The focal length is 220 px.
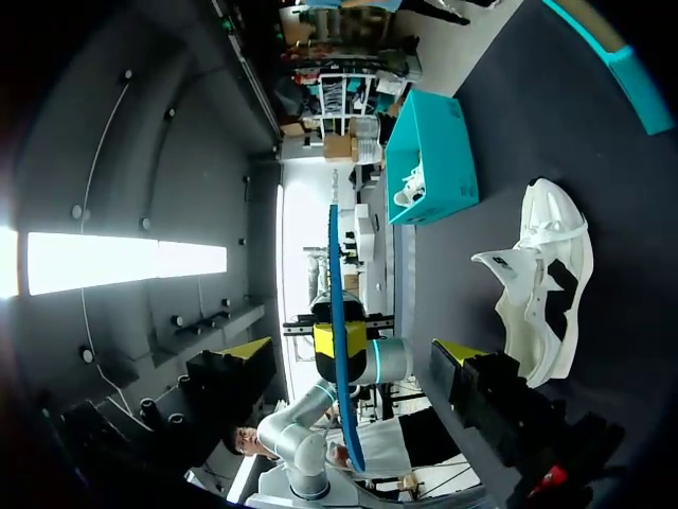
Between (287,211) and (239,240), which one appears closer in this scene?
(239,240)

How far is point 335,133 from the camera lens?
4.321m

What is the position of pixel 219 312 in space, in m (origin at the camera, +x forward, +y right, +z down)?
(3.526, -2.485, 0.946)

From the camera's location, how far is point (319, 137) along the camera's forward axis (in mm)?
4616

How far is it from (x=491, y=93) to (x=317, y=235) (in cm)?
469.5

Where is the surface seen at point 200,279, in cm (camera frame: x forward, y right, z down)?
(301.0, -249.5, 29.6)

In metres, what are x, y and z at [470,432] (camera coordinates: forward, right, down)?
(0.380, 0.297, 0.432)

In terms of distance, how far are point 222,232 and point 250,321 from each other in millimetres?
1865

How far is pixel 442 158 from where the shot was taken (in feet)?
1.385

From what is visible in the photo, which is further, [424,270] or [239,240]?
[239,240]

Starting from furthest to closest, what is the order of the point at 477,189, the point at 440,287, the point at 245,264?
the point at 245,264, the point at 440,287, the point at 477,189

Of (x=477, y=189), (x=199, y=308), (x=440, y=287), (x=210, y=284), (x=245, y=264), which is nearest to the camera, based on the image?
(x=477, y=189)

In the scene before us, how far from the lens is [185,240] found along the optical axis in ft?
8.630

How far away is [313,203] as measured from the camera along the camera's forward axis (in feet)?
15.868

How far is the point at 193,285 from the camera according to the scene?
9.118ft

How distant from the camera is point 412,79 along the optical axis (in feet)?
7.432

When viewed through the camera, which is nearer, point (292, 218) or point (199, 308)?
point (199, 308)

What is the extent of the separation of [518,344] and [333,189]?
4465 millimetres

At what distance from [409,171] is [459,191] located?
0.402m

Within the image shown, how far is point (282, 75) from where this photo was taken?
2.165 m

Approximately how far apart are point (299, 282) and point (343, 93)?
154.86 inches

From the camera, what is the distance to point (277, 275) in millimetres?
4870

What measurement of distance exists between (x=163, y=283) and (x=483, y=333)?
10.621 feet
